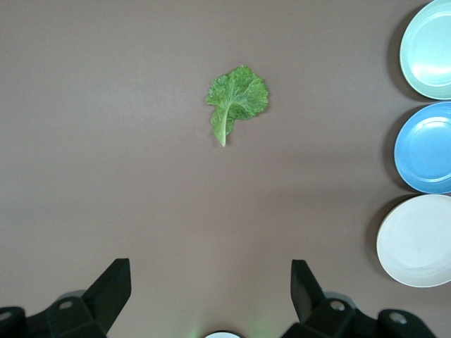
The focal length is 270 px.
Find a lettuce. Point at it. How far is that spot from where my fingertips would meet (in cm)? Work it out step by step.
Where the fingertips would meet: pixel (210, 275), depth ~ 16.4 cm
Lettuce: pixel (238, 93), depth ~ 58.6 cm
Forward = object depth - fingertip depth = 58.6 - 16.4 = 42.2 cm
Right of the fingertips ~ 3.4 cm
Down from the fingertips ~ -23.1 cm
Total distance = sqrt(forward**2 + right**2 + down**2) = sqrt(42.2**2 + 3.4**2 + (-23.1)**2) = 48.2 cm
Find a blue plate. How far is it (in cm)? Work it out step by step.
Location: (423, 141)
Opposite edges: (422, 108), (422, 191)
Apparent size = 191 - 108 = 83 px
True size ~ 18.0 cm
Distance = focal length * true size / apparent size = 270 * 18.0 / 83 = 58.6 cm
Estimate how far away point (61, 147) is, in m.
0.632
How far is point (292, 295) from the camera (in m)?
0.148
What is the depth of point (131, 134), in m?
0.620
